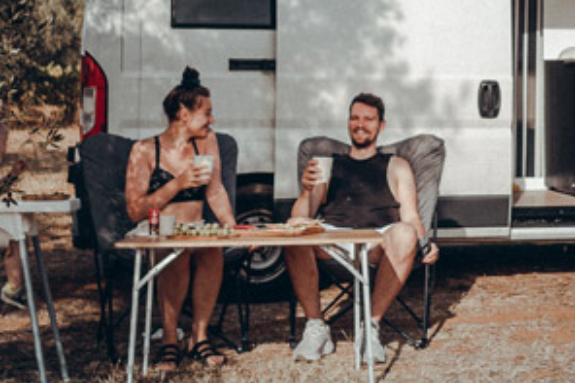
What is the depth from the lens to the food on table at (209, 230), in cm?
462.5
